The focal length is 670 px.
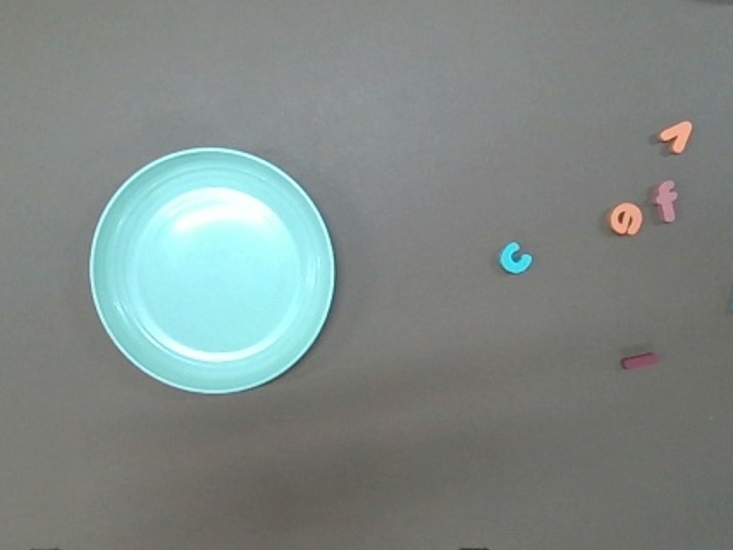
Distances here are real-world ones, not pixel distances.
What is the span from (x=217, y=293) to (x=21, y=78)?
238 mm

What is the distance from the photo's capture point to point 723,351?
58.9 cm

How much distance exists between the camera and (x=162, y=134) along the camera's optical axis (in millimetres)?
541

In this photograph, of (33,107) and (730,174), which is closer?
(33,107)

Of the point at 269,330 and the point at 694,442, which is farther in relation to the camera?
the point at 694,442

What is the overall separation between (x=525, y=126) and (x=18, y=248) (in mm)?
433

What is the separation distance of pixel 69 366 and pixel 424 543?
34.5 centimetres

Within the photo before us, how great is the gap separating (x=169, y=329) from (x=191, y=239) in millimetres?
77

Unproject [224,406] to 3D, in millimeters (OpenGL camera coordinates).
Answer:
(-122, -113, -558)

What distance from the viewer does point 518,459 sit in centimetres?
58.1

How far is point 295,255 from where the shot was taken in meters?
0.548

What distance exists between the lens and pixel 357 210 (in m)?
0.557

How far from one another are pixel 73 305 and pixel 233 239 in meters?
0.148

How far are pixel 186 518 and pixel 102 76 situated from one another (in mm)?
382

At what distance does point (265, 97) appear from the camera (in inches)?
21.49

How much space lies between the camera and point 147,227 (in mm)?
538

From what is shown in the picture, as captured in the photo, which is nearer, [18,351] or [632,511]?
[18,351]

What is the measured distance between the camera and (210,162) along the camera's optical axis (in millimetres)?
530

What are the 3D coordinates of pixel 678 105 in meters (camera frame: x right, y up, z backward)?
(0.251, 0.137, -0.572)

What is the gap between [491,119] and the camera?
1.840 feet

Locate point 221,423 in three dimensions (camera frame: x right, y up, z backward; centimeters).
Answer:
(-12.6, -12.8, -55.9)
